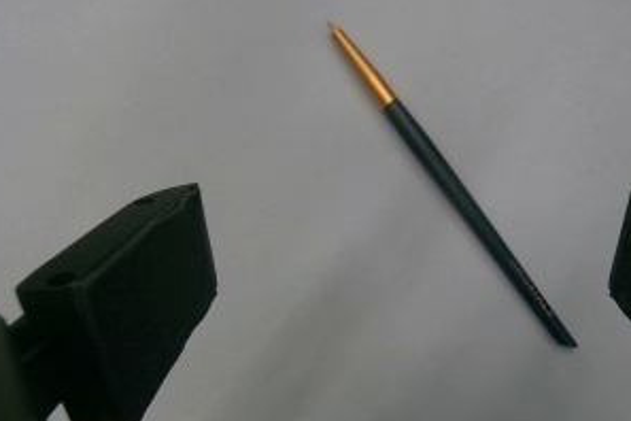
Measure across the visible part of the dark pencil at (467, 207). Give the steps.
True size ≈ 14.7 cm
Edge pixels: (329, 24), (572, 345)
Size in the image = sqrt((572 - 329)^2 + (345 - 24)^2) = 403 px
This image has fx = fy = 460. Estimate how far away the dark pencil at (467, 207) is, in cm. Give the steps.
Depth = focal length * true size / size in the image = 460 * 14.7 / 403 = 16.8 cm
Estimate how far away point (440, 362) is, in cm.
16.2
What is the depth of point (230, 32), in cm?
17.4
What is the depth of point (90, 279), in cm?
6.2
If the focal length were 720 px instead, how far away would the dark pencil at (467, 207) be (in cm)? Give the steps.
Depth = focal length * true size / size in the image = 720 * 14.7 / 403 = 26.3 cm
